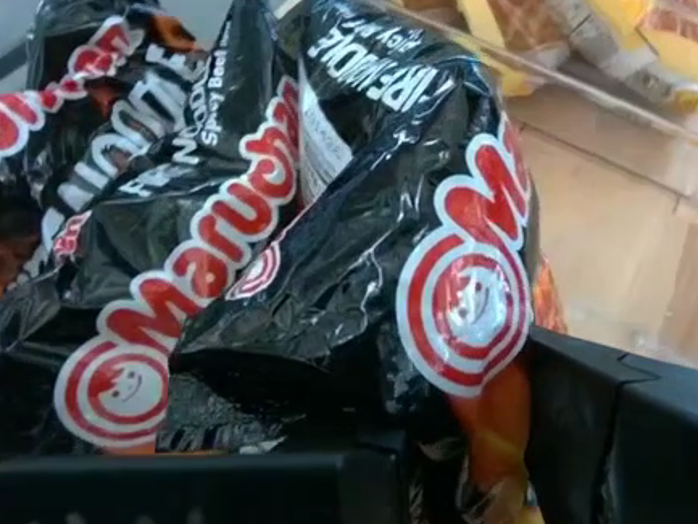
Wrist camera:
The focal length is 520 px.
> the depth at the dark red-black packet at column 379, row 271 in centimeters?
7.6
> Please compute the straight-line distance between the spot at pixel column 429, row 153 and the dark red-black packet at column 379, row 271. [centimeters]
2.2
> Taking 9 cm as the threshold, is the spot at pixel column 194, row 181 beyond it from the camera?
yes
